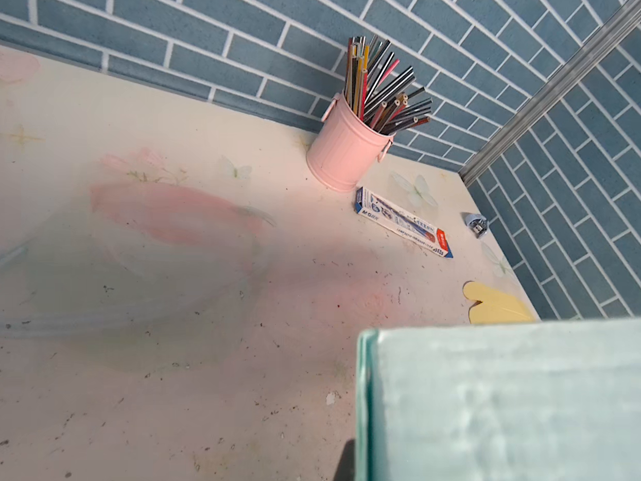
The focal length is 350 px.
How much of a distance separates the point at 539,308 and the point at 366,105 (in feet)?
1.983

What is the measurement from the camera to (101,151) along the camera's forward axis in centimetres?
40.1

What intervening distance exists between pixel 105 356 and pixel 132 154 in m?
0.212

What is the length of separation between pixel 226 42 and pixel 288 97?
0.391 ft

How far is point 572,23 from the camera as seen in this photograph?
1.994 feet

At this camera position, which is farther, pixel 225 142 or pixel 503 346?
pixel 225 142

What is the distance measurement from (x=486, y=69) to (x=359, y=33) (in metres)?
0.288

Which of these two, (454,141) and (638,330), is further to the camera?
(454,141)

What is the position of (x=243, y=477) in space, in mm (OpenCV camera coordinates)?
(-60, 180, 287)

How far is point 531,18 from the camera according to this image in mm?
579

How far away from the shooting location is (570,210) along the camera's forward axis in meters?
0.686

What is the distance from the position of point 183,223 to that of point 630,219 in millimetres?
771

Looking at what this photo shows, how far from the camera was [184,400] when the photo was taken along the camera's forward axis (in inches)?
11.87

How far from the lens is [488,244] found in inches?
28.42

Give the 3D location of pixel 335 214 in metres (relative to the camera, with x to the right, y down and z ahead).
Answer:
(0.027, -0.034, 0.525)

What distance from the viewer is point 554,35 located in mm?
619

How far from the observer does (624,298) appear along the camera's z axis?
1.949ft

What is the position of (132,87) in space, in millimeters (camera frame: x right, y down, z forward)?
(-223, -173, 470)

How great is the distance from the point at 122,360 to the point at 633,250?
0.815 metres

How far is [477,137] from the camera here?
0.810 metres

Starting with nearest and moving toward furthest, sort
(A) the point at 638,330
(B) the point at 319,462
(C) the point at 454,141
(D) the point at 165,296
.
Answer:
(A) the point at 638,330, (B) the point at 319,462, (D) the point at 165,296, (C) the point at 454,141

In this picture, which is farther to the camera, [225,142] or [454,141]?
[454,141]

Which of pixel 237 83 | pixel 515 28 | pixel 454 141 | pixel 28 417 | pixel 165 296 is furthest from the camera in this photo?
pixel 454 141
